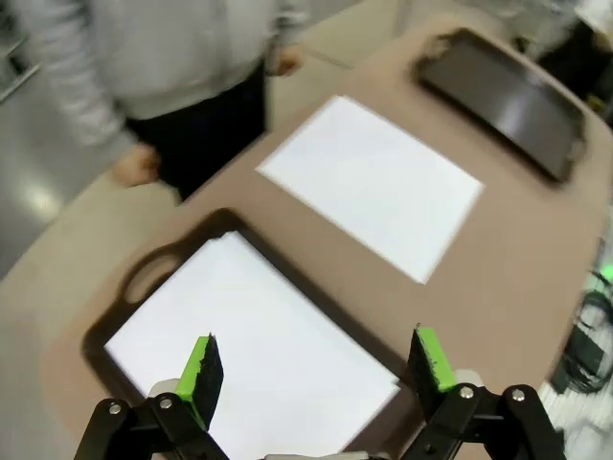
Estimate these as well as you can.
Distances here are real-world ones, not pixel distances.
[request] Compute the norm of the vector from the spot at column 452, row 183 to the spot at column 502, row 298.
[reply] It comes to 19.8 cm.
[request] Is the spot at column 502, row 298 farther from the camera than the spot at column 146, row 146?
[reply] Nope
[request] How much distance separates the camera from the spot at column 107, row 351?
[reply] 39.4 cm from the camera.
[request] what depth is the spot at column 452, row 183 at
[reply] The depth is 52.0 cm.
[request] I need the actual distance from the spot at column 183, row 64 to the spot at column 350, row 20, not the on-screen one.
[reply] Best guess: 216.8 cm.
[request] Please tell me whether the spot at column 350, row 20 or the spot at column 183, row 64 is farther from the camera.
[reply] The spot at column 350, row 20 is further.
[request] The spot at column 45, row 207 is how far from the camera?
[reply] Estimated at 151.0 cm.
